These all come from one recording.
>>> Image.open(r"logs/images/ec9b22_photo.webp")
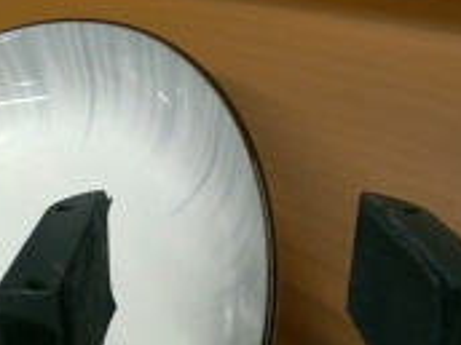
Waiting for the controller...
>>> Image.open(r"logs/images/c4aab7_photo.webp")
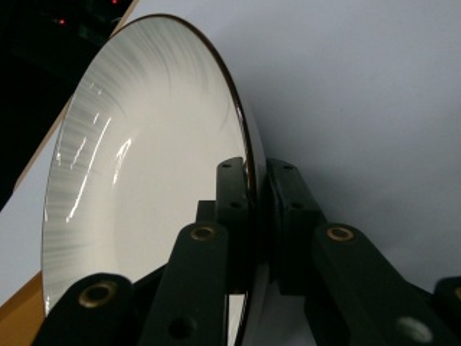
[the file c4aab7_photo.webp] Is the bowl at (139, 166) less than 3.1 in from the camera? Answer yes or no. No.
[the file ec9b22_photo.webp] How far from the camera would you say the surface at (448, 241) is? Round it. About 3 in.
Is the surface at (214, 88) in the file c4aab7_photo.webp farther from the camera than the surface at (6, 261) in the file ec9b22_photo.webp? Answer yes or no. No.
